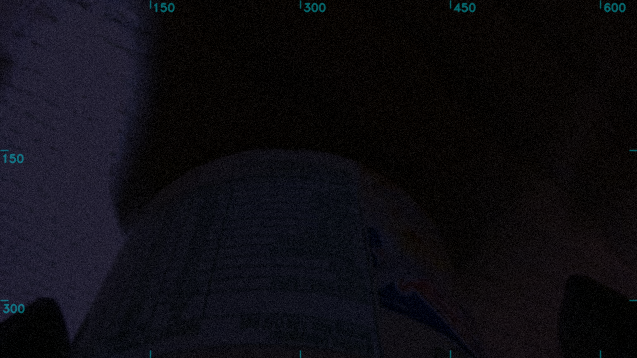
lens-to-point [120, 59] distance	9.4 centimeters
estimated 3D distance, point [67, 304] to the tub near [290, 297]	7.9 centimeters
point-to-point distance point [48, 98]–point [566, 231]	10.6 centimeters
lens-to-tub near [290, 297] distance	6.7 centimeters
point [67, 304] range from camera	12.2 centimeters
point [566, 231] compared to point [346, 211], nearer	Point [346, 211]
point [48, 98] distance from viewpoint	9.7 centimeters
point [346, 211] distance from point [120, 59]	4.9 centimeters
